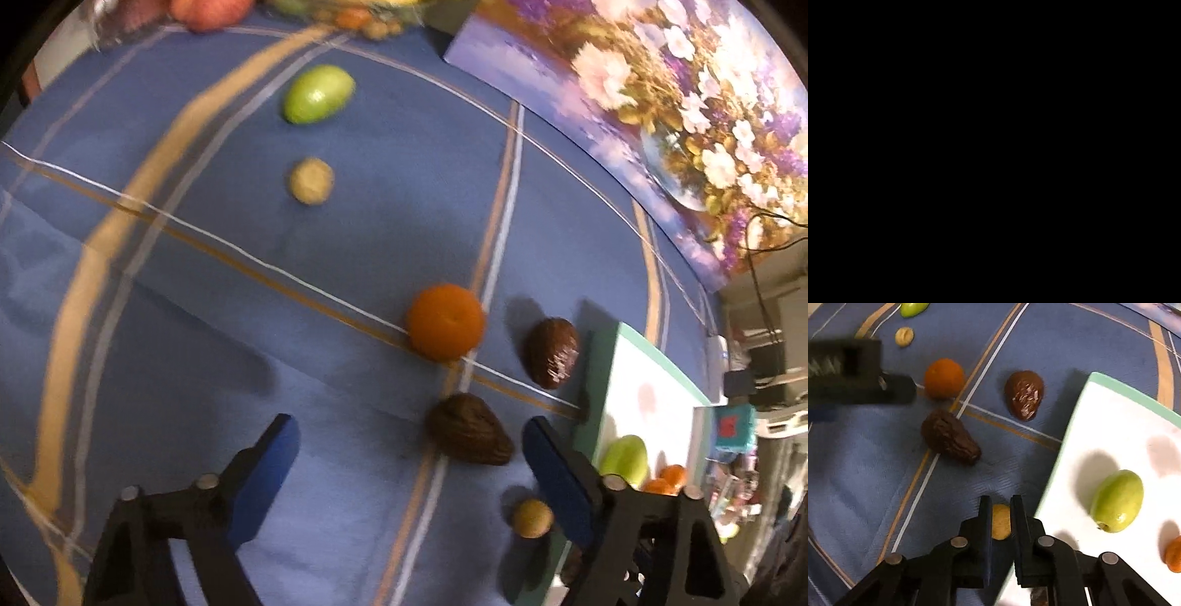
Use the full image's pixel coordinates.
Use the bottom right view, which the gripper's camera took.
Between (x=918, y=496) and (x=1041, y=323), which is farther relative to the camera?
(x=1041, y=323)

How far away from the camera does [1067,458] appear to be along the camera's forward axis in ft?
0.537

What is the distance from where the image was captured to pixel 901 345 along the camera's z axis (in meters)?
0.214

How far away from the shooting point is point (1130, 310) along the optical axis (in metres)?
0.231

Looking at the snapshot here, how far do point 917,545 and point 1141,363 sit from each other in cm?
30.6

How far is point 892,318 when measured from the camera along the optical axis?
0.240 metres

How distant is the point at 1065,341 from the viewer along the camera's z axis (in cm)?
20.3

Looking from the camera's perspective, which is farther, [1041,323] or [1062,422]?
[1041,323]

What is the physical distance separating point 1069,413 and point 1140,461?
0.083m

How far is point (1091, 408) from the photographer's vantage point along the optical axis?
0.177m

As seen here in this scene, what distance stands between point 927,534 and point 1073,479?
0.125 meters

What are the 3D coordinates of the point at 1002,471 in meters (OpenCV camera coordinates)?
(0.006, 0.014, 0.166)

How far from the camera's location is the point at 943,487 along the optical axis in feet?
0.541

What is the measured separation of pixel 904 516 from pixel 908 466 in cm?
4.3

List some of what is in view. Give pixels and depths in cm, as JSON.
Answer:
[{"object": "green fruit", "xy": [1118, 500], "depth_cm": 11.9}, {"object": "small walnut", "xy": [1000, 521], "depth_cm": 13.3}]

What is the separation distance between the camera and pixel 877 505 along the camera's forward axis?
0.162 meters

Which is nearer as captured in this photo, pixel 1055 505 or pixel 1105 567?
pixel 1105 567

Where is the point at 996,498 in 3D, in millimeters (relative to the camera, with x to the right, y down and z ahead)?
(1, 34, 160)
